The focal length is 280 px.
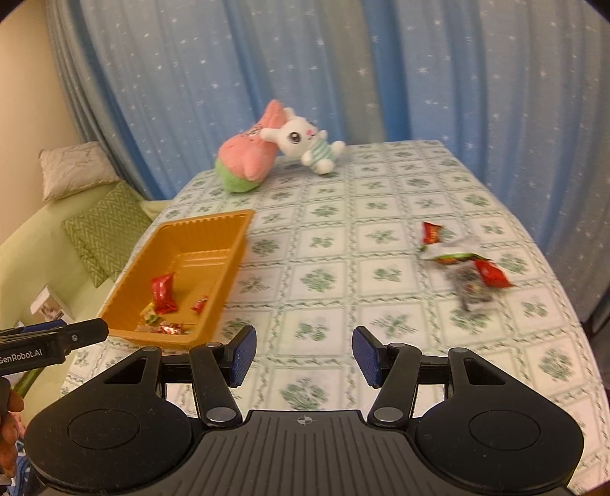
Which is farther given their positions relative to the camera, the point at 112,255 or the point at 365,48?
the point at 112,255

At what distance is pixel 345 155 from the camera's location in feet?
2.433

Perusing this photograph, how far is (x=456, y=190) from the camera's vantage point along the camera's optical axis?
51.0 centimetres

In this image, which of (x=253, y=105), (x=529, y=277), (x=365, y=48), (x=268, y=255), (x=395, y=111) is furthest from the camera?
(x=253, y=105)

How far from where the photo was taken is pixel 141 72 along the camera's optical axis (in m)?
0.915

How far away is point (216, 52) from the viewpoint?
0.778 m

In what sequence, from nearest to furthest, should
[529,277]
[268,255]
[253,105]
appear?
[529,277]
[268,255]
[253,105]

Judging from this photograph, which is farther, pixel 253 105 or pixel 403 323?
pixel 253 105

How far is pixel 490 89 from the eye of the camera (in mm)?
590

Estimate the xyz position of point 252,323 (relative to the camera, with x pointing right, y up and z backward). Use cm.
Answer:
(-7.0, -8.1, -38.1)

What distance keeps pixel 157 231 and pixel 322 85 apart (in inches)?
26.97

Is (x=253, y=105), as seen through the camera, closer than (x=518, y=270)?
No

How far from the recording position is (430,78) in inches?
25.54

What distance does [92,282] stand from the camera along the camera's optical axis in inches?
44.64

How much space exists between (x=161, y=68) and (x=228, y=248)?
96.6 centimetres

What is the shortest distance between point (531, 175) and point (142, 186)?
1.771m

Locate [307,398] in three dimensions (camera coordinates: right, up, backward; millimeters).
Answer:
(4, -145, -284)

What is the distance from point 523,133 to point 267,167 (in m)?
0.784

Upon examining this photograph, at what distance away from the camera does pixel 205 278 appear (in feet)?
1.548

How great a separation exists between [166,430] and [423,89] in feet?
3.054

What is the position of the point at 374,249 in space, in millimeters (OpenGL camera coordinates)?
(110, 24, -438)

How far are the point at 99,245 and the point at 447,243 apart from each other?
1341mm

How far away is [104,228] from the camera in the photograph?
42.92 inches
